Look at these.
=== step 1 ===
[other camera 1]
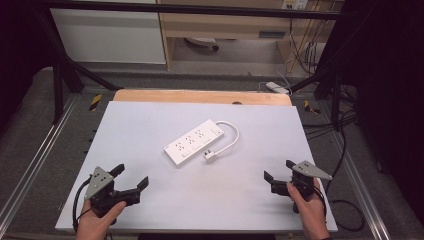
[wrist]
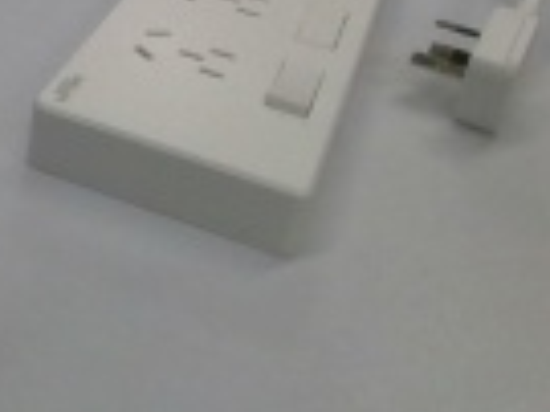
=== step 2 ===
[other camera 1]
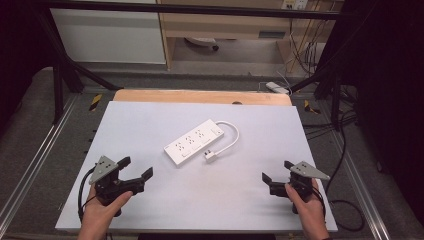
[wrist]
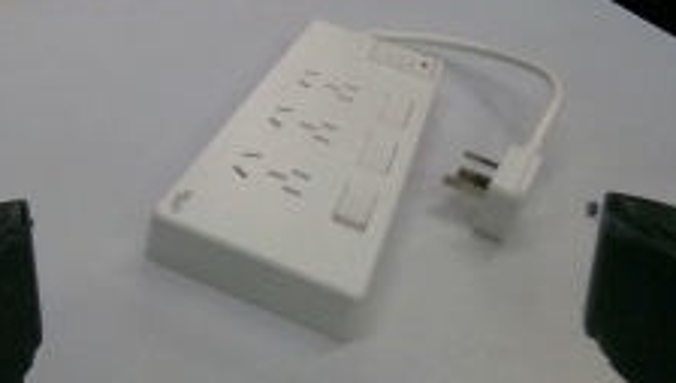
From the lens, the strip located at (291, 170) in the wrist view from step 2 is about 28.3 cm away.
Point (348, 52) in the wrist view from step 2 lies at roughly 38.1 cm from the camera.
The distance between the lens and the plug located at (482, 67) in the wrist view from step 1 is 31.3 cm.
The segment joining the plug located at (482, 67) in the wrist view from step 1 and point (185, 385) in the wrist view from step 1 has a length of 15.7 cm.
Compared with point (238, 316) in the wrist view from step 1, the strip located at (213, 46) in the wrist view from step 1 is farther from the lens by 5.1 cm.
